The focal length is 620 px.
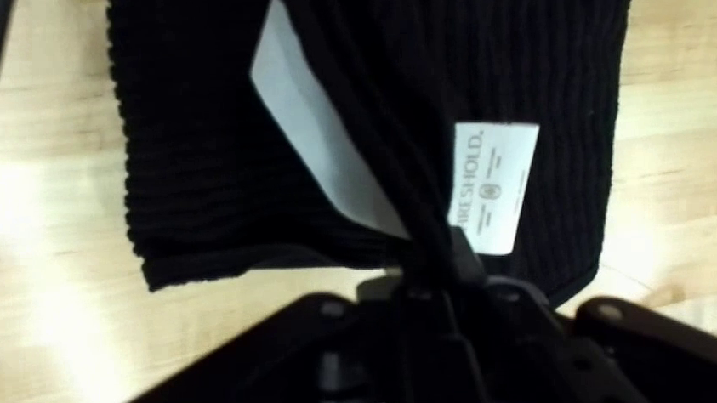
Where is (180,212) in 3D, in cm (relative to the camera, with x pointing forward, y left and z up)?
(20.8, 6.0, -0.4)

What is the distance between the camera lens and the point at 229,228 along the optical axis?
21.5cm

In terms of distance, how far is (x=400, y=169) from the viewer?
0.16 m

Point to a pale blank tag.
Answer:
(327, 141)

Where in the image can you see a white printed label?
(492, 186)

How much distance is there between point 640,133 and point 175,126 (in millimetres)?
219

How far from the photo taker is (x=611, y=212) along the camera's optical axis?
320mm

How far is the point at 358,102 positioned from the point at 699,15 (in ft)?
0.70

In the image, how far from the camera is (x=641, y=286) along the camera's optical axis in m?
0.35

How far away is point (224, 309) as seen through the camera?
0.887 feet

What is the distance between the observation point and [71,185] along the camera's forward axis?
0.747 feet

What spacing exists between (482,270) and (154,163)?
0.381ft

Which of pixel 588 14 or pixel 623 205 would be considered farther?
pixel 623 205

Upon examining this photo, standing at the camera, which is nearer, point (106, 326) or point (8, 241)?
point (8, 241)

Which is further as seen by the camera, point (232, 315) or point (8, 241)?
point (232, 315)

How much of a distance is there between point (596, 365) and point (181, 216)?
147mm

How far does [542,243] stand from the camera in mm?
256

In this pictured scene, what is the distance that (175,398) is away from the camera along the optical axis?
0.304ft

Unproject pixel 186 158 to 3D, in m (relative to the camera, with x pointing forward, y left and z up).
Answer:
(0.204, 0.057, 0.014)
